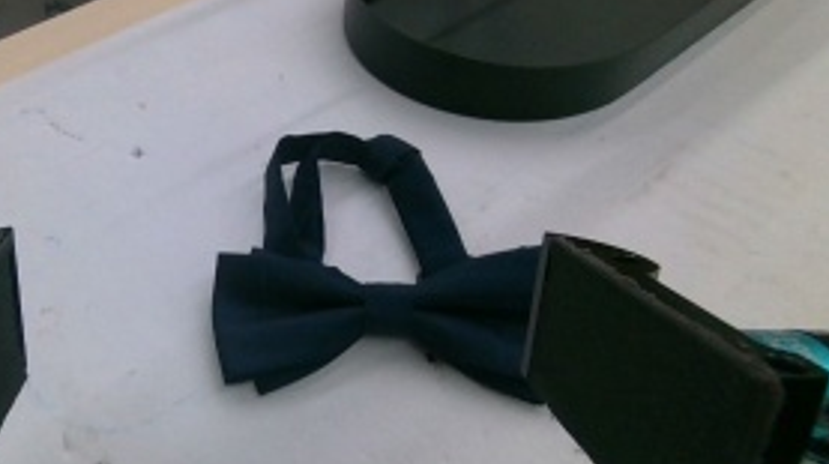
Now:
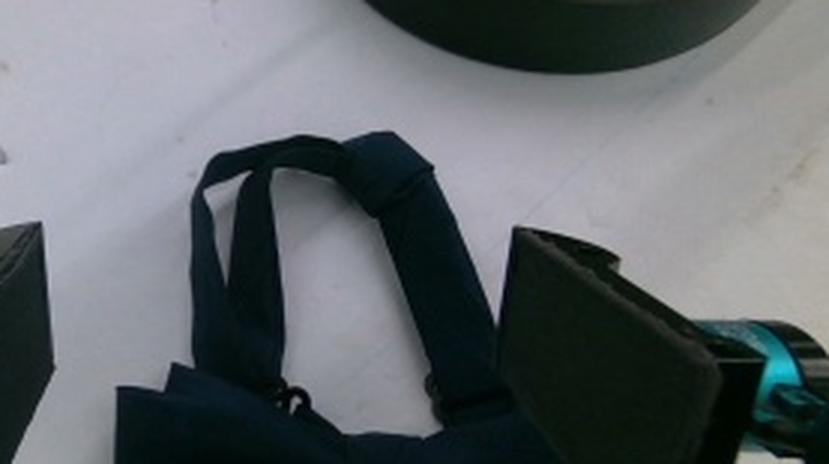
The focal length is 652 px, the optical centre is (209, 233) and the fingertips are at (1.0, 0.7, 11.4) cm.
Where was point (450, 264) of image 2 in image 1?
[430, 203]
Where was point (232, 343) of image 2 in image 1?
[290, 238]
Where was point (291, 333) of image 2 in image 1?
[329, 248]
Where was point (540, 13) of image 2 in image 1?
[486, 75]
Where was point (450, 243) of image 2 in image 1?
[429, 191]
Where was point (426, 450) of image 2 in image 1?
[415, 289]
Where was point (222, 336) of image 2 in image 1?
[285, 234]
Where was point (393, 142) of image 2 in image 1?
[394, 140]
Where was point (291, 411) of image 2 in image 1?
[329, 277]
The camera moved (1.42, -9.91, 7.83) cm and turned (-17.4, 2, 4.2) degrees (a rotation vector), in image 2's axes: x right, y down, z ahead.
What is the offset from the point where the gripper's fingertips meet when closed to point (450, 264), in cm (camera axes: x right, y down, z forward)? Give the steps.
In image 1: (430, 203)
Lens distortion: small
Corrected for the turn = (430, 203) rotated by (17.4, -2, -4.2) degrees = (408, -20)
Disparity in y = -20 - 264 = -284 px
Pixels from centre = -20 - 233 = -253 px
Depth = (focal length * move down - pixels from centre * move ahead) / disparity = (652 * (-9.91) - (-253) * 7.83) / (-284) = (-6461.32 - (-1980.99)) / (-284) = -4480.33 / (-284) = 15.8 cm
Right of the camera = (x - centre x) * depth / focal length = (450 - 209) * 15.8 / 652 = 5.8 cm
Down from the camera = (y - centre y) * depth / focal length = (264 - 233) * 15.8 / 652 = 0.8 cm
From the fingertips = (right, down, depth) - fingertips = (5.8, 0.8, 15.8) - (1.0, 0.7, 11.4) = (4.8, 0.1, 4.4) cm
Would closing now pinch that exact spot? no
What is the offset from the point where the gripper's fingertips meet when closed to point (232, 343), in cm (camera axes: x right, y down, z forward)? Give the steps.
In image 1: (290, 238)
Lens distortion: small
Corrected for the turn = (290, 238) rotated by (17.4, -2, -4.2) degrees = (263, 29)
Disparity in y = 29 - 343 = -314 px
Pixels from centre = 29 - 233 = -204 px
Depth = (focal length * move down - pixels from centre * move ahead) / disparity = (652 * (-9.91) - (-204) * 7.83) / (-314) = (-6461.32 - (-1597.32)) / (-314) = -4864 / (-314) = 15.5 cm
Right of the camera = (x - centre x) * depth / focal length = (232 - 209) * 15.5 / 652 = 0.5 cm
Down from the camera = (y - centre y) * depth / focal length = (343 - 233) * 15.5 / 652 = 2.6 cm
From the fingertips = (right, down, depth) - fingertips = (0.5, 2.6, 15.5) - (1.0, 0.7, 11.4) = (-0.5, 1.9, 4.1) cm
Would closing now pinch that exact spot? no
